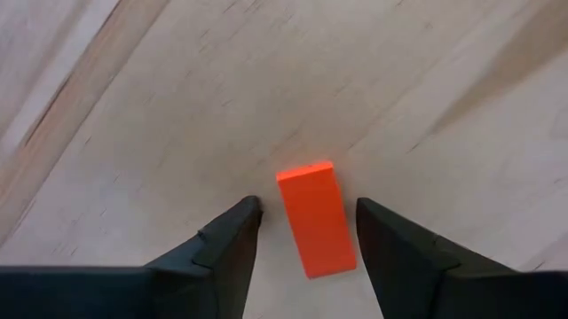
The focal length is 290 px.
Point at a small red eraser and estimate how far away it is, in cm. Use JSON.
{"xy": [317, 217], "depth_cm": 9.6}
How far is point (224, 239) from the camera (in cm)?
7.0
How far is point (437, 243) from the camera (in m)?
0.07
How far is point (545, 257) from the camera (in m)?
0.10
